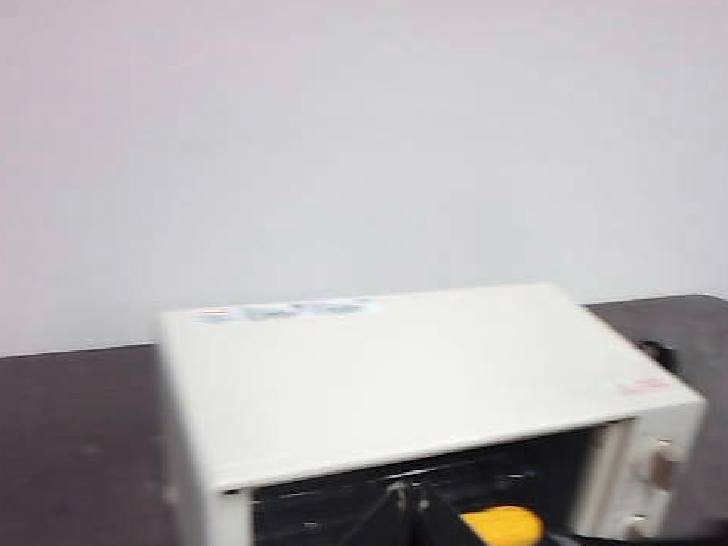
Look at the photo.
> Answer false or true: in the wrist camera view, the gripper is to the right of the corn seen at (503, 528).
false
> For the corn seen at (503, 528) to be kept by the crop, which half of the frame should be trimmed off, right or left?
left
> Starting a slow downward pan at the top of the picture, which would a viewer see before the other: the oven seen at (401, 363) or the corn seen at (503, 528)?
the oven
